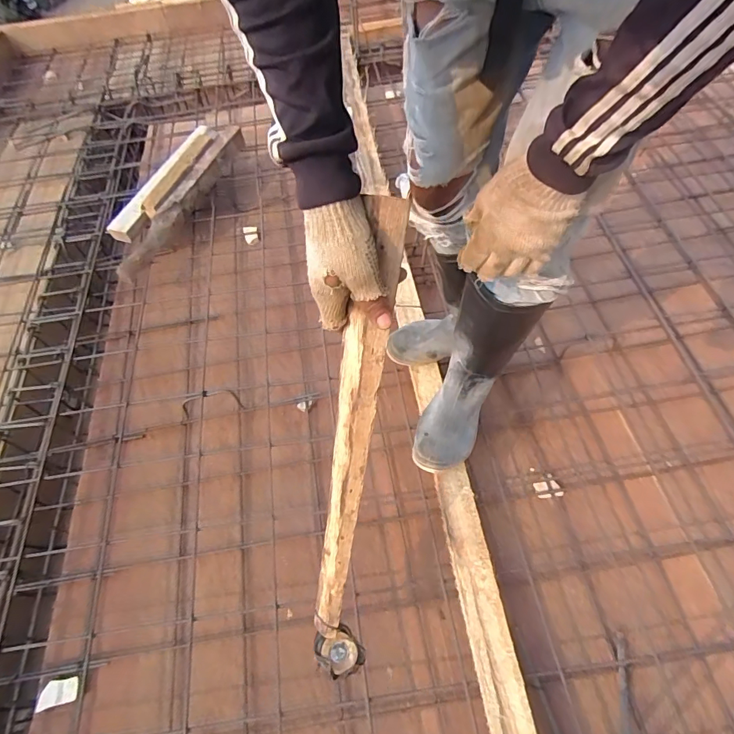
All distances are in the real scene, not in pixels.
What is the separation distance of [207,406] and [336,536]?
609mm

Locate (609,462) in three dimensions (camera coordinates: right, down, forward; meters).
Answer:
(0.514, 0.206, 0.927)

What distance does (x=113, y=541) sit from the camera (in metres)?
0.854

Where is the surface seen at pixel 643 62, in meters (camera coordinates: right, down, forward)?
(0.179, -0.196, 0.299)

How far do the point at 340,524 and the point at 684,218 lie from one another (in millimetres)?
1392

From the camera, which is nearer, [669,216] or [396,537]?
[396,537]

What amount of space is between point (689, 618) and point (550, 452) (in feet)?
1.219

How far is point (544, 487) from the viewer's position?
891 mm

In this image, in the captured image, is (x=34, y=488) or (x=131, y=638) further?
(x=34, y=488)

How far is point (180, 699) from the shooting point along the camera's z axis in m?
0.720

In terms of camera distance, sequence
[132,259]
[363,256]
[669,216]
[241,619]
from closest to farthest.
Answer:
1. [363,256]
2. [241,619]
3. [132,259]
4. [669,216]

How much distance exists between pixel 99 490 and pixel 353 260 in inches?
33.08

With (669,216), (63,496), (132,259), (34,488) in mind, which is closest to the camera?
(34,488)

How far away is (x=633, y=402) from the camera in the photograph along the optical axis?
1010 mm

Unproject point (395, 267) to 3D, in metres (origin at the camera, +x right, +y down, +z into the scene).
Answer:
(0.028, -0.099, 0.452)

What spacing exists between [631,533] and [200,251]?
1.336m

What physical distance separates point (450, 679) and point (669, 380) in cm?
81.5

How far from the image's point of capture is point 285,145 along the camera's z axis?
1.284 ft

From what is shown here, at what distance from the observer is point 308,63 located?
0.371m

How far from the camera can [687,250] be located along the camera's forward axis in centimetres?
124.2

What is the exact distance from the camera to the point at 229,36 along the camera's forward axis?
7.170ft

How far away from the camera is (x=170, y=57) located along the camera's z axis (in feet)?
6.917

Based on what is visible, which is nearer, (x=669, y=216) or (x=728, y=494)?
(x=728, y=494)
